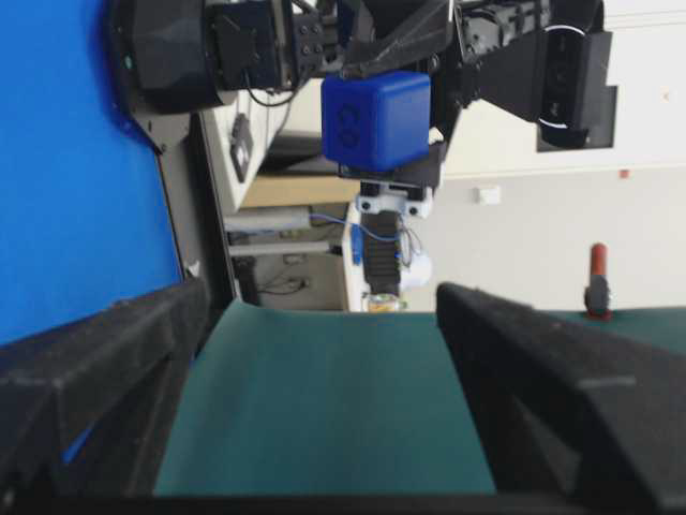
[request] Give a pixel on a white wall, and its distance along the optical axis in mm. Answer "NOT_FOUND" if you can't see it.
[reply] (536,231), 2793 mm
